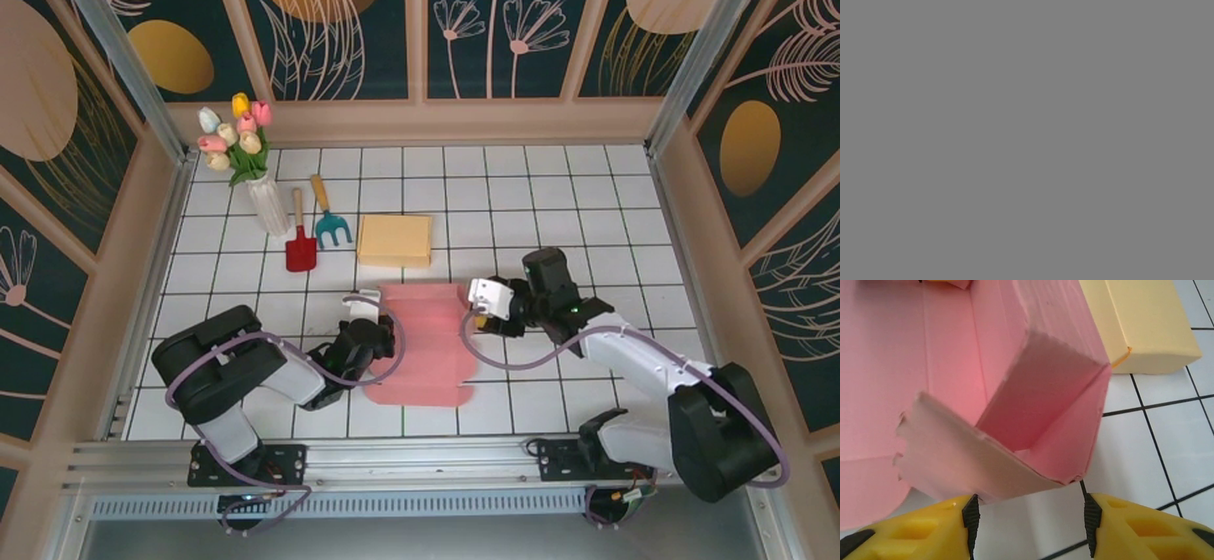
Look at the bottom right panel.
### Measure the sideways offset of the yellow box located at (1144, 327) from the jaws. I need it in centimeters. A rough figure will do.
Right by 11 cm.

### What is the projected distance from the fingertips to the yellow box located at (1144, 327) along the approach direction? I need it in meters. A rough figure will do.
0.17 m.

